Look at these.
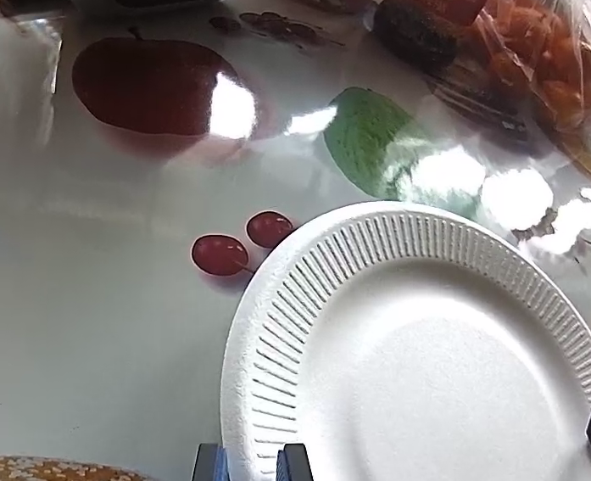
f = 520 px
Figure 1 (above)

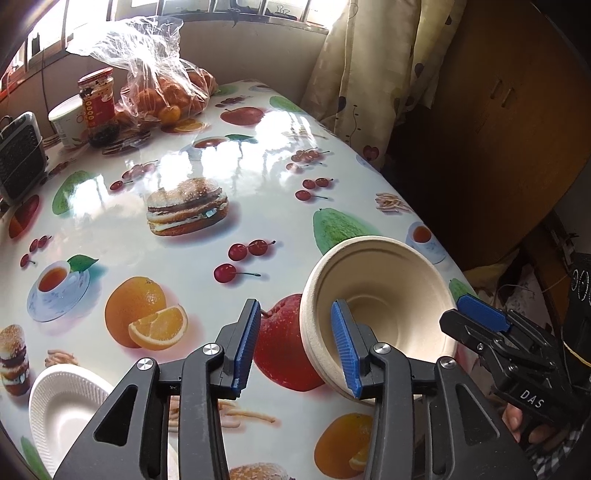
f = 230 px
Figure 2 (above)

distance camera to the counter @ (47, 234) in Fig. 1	17 cm
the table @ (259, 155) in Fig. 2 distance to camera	31 cm
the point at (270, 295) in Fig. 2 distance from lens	20 cm
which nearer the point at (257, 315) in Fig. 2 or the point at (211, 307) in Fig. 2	the point at (257, 315) in Fig. 2
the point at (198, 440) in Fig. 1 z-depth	15 cm
